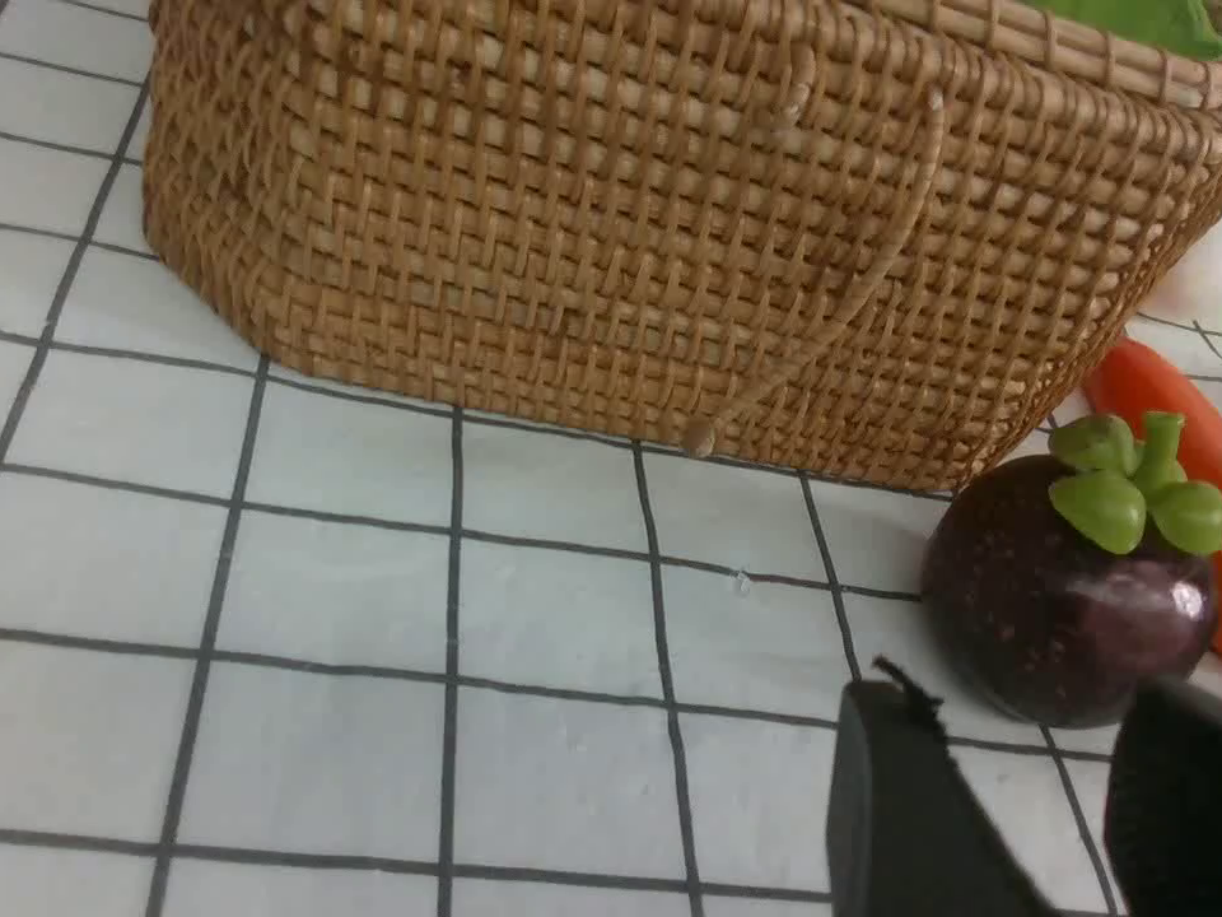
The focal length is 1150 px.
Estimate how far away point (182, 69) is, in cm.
25.7
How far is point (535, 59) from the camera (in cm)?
21.6
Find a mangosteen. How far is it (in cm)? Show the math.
Location: (1067, 587)
Edge pixels: (951, 656), (1220, 494)
Apparent span = √((1220 − 951)² + (656 − 494)²) = 314 px
True span ≈ 6.7 cm
Distance = focal length × true span / apparent span = 1150 × 6.7 / 314 = 24.5 cm
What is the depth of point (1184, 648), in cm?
25.1
